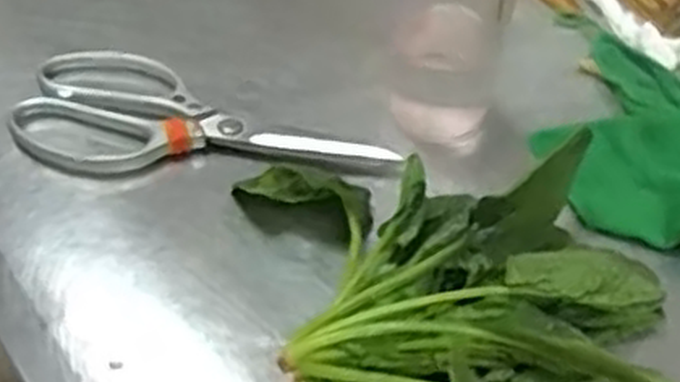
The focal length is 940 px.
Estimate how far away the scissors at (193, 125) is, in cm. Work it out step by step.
Edges: (23, 151), (395, 151)
Actual size across the view ≈ 22.2 cm
Apparent size = 395 - 23 = 372 px
Distance = focal length · actual size / apparent size = 940 · 22.2 / 372 = 56.1 cm
